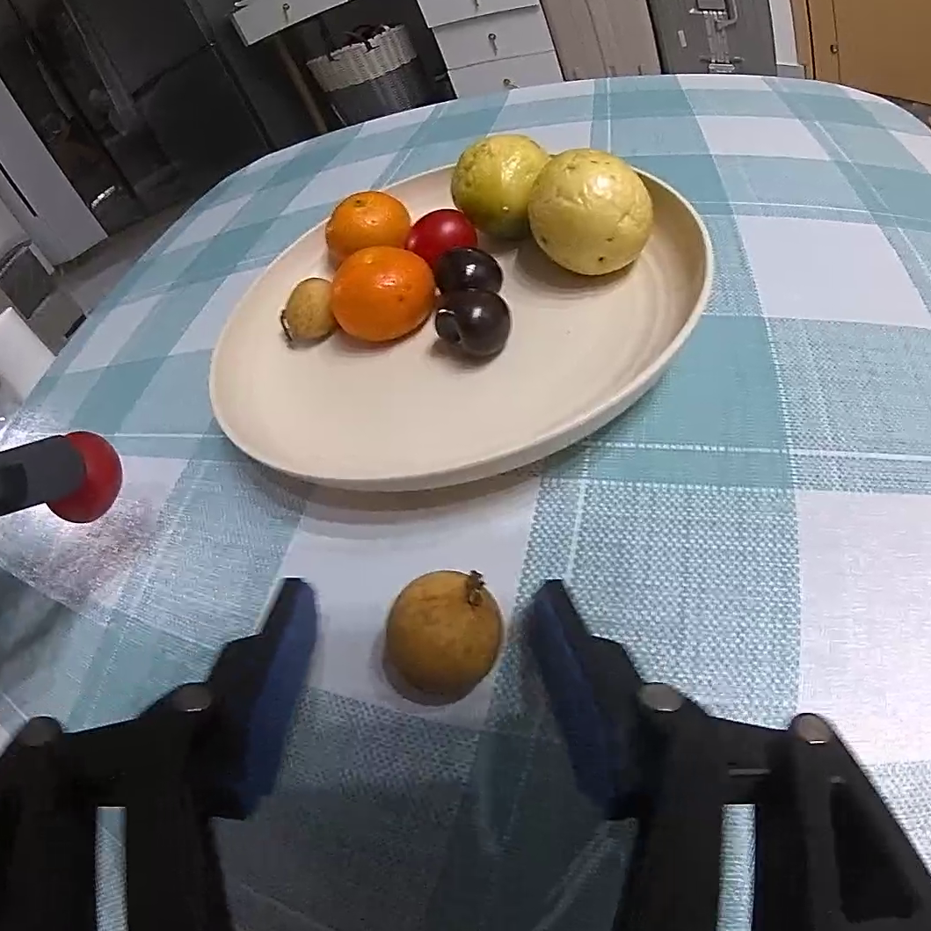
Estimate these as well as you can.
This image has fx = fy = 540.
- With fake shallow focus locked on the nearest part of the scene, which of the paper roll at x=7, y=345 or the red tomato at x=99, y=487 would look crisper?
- the red tomato
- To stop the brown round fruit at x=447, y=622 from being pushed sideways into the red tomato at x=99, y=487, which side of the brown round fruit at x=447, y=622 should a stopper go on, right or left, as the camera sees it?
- left
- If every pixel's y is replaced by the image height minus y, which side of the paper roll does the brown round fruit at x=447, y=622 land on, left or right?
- right
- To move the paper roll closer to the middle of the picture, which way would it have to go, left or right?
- right
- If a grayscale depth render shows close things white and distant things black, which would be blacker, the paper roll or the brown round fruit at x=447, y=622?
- the paper roll
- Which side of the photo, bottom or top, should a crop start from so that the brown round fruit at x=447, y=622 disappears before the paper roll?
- bottom
